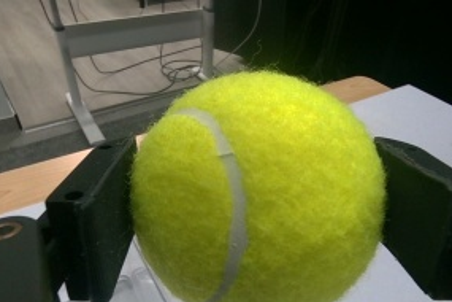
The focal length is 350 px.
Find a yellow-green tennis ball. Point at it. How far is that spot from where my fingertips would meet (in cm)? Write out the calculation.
Where the fingertips would meet: pixel (246, 176), depth ≈ 10.8 cm
Yellow-green tennis ball: pixel (257, 180), depth ≈ 8.1 cm
Ahead = object depth − fingertip depth = 8.1 − 10.8 = -2.7 cm
Right of the fingertips ≈ 0.1 cm
Down from the fingertips ≈ 0.2 cm
Total distance = √(ahead² + right² + down²) = √((-2.7)² + 0.1² + 0.2²) = 2.7 cm
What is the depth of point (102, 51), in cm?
172.3
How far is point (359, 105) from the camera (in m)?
0.564
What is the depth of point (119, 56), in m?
2.433
